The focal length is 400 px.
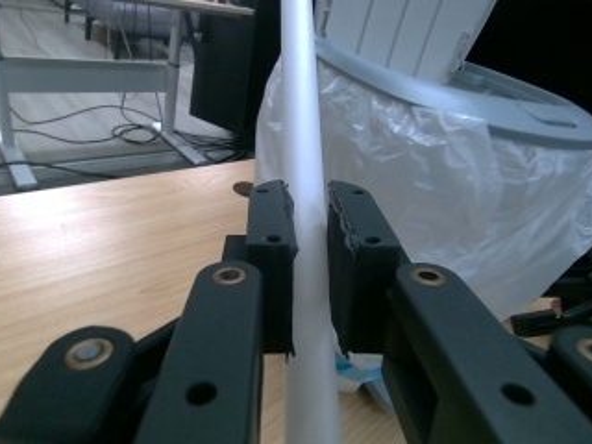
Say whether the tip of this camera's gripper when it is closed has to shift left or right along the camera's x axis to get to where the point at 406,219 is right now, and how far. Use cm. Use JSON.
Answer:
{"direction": "right", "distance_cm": 5.3}

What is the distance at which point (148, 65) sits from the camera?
1888 millimetres

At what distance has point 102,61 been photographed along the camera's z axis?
1.73m

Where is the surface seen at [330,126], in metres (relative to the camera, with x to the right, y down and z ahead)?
(0.019, -0.053, 0.224)

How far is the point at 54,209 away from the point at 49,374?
45.9 cm

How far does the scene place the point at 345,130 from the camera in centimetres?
21.8

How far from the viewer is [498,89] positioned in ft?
1.11

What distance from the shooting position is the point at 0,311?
12.54 inches

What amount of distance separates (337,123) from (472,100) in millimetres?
70

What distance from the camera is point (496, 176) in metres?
0.20

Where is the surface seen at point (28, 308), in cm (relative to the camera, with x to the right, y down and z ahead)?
(-22.6, 7.3, 32.9)

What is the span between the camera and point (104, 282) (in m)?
0.37

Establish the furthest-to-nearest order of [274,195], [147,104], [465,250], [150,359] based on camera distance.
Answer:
[147,104] → [465,250] → [274,195] → [150,359]

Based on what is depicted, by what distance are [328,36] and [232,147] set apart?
1970mm

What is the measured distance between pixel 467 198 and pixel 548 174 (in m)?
0.05

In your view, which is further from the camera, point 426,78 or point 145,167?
point 145,167

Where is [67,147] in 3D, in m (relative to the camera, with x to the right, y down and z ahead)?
(-1.047, -0.343, 1.792)

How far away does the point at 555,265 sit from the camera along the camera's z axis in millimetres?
250

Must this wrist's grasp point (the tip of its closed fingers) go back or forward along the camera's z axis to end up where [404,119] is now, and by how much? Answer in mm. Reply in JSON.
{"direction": "forward", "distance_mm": 92}

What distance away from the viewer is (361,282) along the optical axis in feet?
0.27

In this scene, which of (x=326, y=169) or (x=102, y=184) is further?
(x=102, y=184)

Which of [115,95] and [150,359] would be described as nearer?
[150,359]

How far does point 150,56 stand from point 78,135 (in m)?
1.34

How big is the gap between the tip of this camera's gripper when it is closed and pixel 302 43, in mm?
75

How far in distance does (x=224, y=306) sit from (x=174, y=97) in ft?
7.15

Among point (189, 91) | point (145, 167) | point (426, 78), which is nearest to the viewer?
point (426, 78)

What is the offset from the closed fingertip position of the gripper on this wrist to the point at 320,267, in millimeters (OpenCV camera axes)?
(0, 9, -13)
